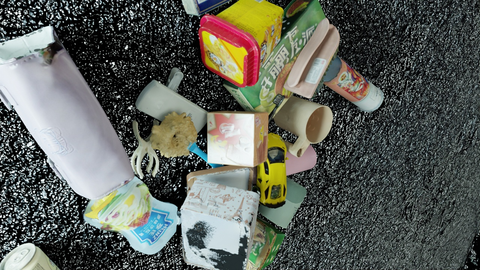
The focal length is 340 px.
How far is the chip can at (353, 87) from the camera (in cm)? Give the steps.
Edge pixels: (328, 67), (379, 107)
True size parallel to the image plane ~ 15.8 cm
Apparent size = sqrt((379 - 328)**2 + (107 - 67)**2) = 65 px
Depth = focal length * true size / apparent size = 340 * 15.8 / 65 = 82.6 cm
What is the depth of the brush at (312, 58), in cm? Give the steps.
Edge pixels: (332, 24), (296, 93)
True size parallel to the image plane ~ 14.8 cm
Apparent size = sqrt((332 - 296)**2 + (93 - 24)**2) = 78 px
Depth = focal length * true size / apparent size = 340 * 14.8 / 78 = 64.5 cm
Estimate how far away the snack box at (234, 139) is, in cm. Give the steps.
Edge pixels: (207, 139), (267, 139)
True size parallel to the image plane ~ 11.2 cm
Apparent size = 267 - 207 = 60 px
Depth = focal length * true size / apparent size = 340 * 11.2 / 60 = 63.5 cm
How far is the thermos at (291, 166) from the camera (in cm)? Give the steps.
Edge pixels: (252, 175), (316, 157)
True size parallel to the image plane ~ 15.2 cm
Apparent size = sqrt((316 - 252)**2 + (175 - 157)**2) = 66 px
Depth = focal length * true size / apparent size = 340 * 15.2 / 66 = 78.3 cm
